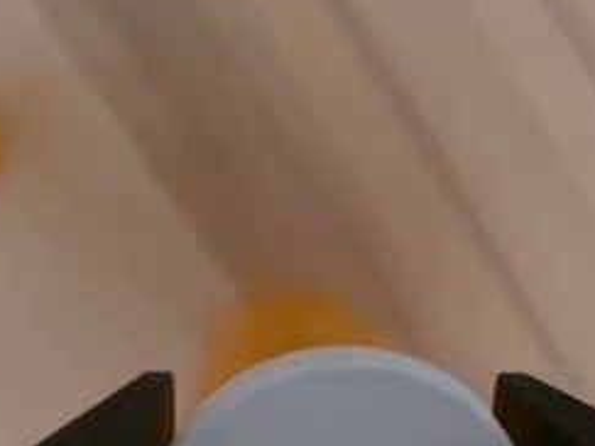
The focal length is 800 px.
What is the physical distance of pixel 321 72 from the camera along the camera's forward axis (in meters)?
0.172

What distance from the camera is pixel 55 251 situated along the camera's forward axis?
0.173 m

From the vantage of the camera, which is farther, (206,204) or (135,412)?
(206,204)

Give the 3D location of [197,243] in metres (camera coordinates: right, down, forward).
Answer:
(-0.023, 0.005, 0.176)

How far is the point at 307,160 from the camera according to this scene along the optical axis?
0.574 feet

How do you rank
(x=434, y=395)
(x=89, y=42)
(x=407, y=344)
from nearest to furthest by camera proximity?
1. (x=434, y=395)
2. (x=89, y=42)
3. (x=407, y=344)

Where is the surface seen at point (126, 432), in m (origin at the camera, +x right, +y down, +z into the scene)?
(-0.018, 0.022, 0.082)

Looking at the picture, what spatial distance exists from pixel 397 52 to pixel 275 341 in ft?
0.228

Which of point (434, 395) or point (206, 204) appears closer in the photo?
point (434, 395)

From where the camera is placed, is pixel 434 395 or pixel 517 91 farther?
pixel 517 91

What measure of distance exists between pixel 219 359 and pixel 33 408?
0.149 ft

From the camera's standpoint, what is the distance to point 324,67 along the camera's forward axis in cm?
17.2

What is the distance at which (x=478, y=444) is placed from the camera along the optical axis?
8.8 centimetres

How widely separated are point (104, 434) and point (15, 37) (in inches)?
4.31

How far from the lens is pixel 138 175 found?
0.171 metres

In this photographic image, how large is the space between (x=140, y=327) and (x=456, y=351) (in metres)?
0.075

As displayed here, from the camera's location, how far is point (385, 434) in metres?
0.086

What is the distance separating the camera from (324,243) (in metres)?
0.180

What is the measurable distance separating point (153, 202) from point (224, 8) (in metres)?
0.044

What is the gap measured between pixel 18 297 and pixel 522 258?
11.6 centimetres

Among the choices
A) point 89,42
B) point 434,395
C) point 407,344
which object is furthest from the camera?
point 407,344

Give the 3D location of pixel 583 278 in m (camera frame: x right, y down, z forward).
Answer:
(0.068, 0.013, 0.189)

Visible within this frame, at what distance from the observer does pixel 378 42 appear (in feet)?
0.565
